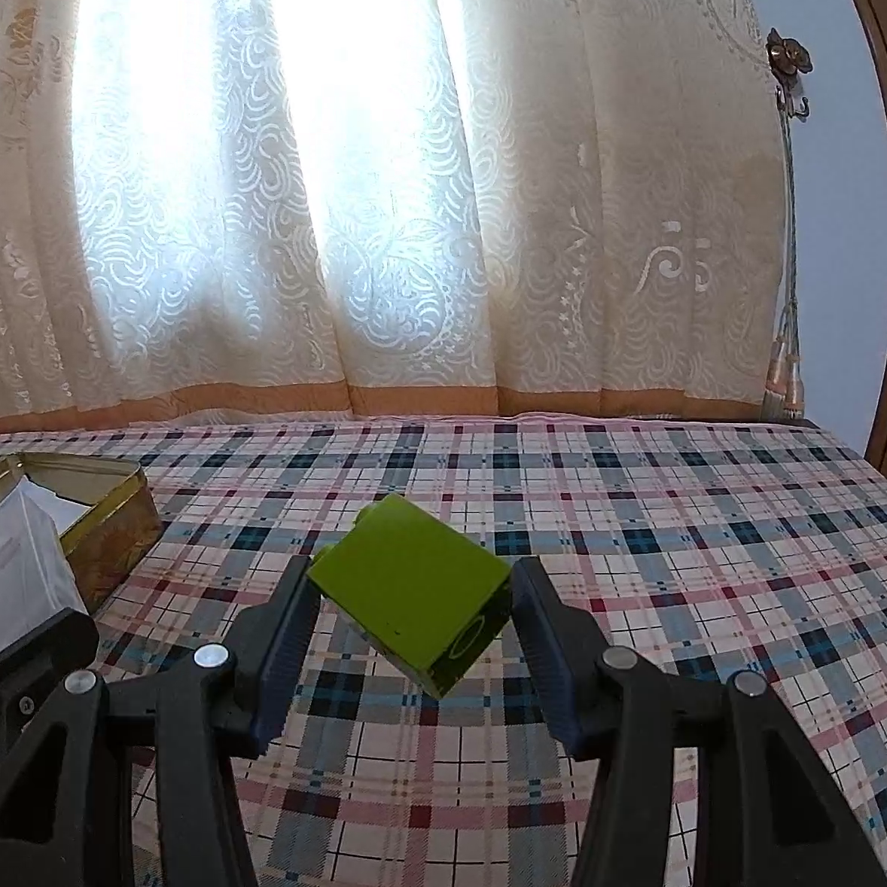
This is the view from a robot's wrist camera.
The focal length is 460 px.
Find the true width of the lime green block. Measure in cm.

about 4.3cm

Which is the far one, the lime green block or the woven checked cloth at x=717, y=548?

the woven checked cloth

